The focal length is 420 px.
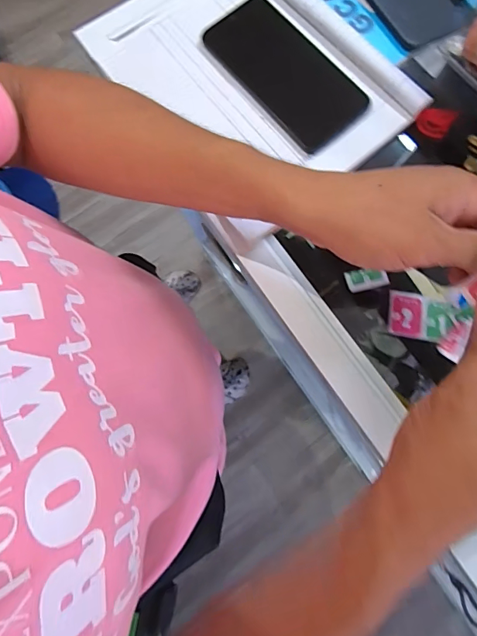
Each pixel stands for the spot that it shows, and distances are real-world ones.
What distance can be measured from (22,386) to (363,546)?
0.654 feet

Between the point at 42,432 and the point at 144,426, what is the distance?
81 mm

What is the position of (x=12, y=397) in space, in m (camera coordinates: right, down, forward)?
(-0.099, 0.030, 0.204)

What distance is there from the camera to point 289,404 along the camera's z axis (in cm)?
138.4

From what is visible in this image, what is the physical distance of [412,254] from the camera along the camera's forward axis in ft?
0.76

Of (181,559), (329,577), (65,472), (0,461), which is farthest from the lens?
(181,559)

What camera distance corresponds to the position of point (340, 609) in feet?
0.90

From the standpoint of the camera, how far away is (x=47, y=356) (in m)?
0.23

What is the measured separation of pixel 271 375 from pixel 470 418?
1.19 meters

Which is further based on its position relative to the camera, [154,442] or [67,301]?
[154,442]

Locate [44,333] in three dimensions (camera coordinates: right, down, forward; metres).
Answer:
(-0.098, 0.003, 0.227)

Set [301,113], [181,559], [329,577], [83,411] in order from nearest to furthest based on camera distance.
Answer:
[83,411]
[329,577]
[301,113]
[181,559]

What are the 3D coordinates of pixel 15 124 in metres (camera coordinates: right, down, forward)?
(-0.155, -0.137, 0.275)

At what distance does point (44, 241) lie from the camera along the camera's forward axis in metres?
0.25

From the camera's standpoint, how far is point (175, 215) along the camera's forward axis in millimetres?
1402

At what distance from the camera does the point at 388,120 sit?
1.153ft

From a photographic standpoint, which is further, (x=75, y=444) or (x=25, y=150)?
(x=25, y=150)

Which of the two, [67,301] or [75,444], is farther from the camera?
[67,301]

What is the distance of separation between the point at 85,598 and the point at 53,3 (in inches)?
80.14

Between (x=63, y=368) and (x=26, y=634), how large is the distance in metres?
0.10

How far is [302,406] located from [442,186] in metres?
1.19

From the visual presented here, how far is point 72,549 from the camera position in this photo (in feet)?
0.69

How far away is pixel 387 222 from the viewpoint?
22.7cm
